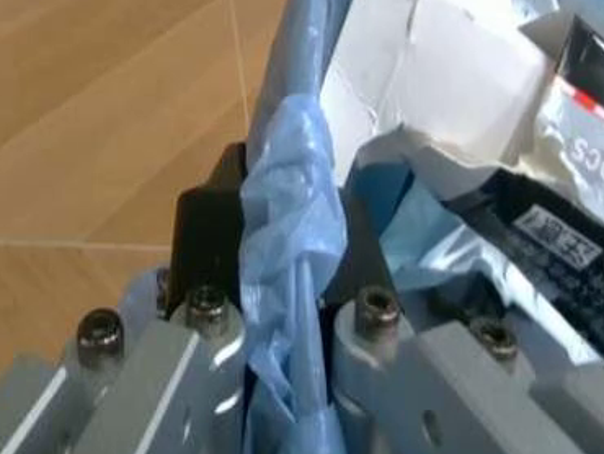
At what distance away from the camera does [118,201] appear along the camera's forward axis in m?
0.575

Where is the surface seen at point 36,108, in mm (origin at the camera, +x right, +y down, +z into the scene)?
(-327, -109, 606)

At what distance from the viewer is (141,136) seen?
630 mm

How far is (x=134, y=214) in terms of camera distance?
0.571 metres

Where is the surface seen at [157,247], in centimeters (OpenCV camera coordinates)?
(-15.6, 1.7, 55.7)

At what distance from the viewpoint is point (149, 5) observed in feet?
2.500

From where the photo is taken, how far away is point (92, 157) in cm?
59.4

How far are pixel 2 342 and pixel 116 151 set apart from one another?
21.8 centimetres

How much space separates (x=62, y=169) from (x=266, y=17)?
1.266ft

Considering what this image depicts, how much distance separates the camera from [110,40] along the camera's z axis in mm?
704

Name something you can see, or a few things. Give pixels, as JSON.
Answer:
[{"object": "trash bin", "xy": [291, 211]}, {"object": "garbage", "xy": [484, 93]}]

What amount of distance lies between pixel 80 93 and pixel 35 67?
0.235 ft

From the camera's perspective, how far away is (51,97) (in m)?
0.622

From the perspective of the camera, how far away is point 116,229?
557mm

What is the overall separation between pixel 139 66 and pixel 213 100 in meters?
0.108
